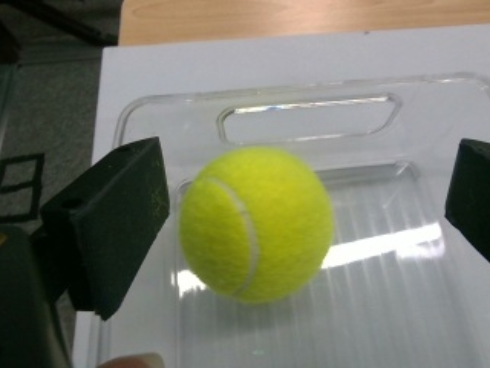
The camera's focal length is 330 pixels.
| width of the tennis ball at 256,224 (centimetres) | 6 |
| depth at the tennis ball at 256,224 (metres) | 0.12 |
